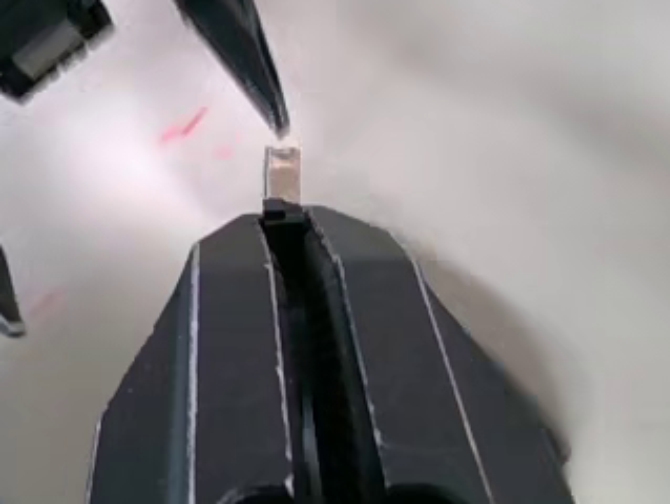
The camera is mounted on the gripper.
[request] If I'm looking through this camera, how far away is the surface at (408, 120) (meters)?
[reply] approx. 0.261 m
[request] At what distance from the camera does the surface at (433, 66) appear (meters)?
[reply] approx. 0.267 m
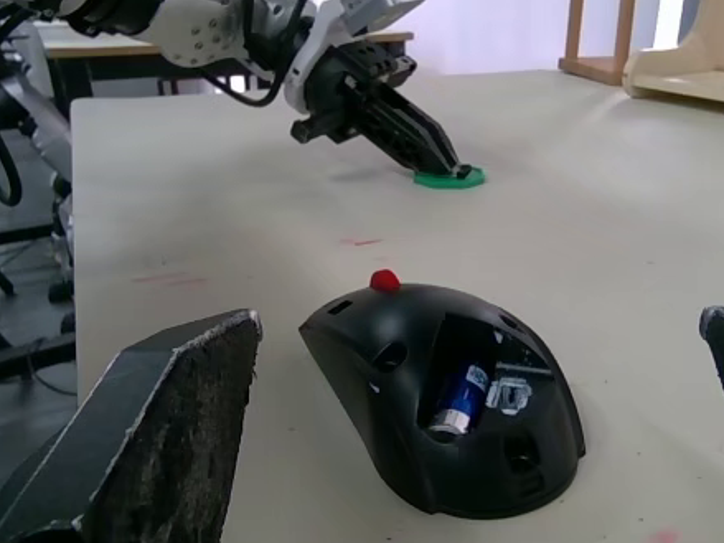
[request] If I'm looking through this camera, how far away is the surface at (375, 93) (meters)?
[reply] approx. 0.421 m
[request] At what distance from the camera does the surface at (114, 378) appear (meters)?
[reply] approx. 0.071 m
